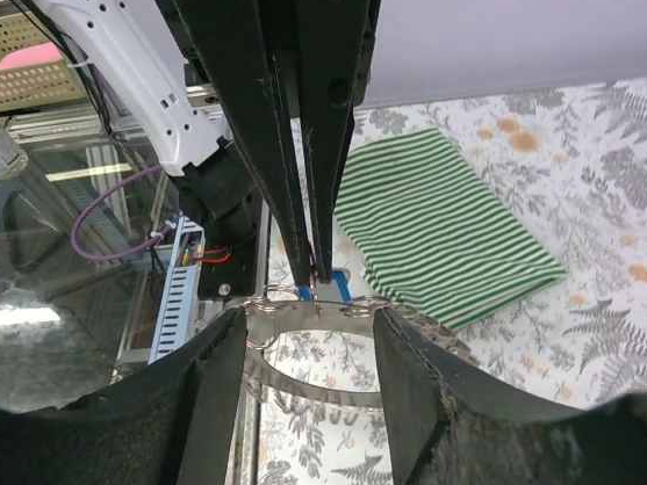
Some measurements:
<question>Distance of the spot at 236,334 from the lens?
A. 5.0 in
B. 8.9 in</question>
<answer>A.</answer>
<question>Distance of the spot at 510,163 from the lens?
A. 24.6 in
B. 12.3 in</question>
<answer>A.</answer>
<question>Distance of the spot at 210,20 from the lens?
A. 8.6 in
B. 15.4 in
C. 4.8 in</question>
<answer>C.</answer>
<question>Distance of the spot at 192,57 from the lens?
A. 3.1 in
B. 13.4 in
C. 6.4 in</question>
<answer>C.</answer>
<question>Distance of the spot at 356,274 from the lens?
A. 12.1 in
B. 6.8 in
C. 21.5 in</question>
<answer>C.</answer>
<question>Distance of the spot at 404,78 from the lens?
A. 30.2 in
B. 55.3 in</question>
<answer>A.</answer>
